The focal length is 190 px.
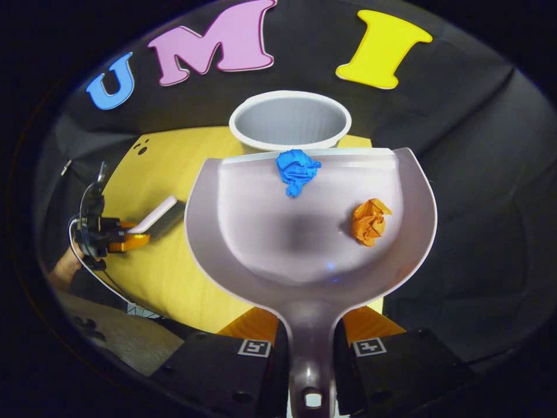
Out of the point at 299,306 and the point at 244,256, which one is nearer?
the point at 299,306

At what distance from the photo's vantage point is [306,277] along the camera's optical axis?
14.9 centimetres

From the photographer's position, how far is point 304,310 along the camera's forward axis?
10.5 cm

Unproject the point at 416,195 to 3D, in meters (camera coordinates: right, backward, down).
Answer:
(0.124, -0.133, -0.015)

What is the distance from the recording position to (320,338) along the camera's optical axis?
8.0 cm

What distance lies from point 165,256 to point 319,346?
0.498 m

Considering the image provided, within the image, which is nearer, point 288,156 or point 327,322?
point 327,322

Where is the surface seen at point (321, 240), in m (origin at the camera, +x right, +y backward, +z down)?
(0.038, -0.161, 0.032)

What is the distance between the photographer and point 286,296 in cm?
12.9

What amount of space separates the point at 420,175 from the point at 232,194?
0.624 feet

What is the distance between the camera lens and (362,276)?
13.4 centimetres

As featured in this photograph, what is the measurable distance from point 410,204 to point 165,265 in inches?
21.87

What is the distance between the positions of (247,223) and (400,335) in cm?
16.2

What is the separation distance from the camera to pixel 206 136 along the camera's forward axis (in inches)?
22.66

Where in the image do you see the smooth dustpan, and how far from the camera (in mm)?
[308,232], 166 mm

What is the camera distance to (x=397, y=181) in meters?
0.156

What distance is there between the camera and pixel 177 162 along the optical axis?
544 mm
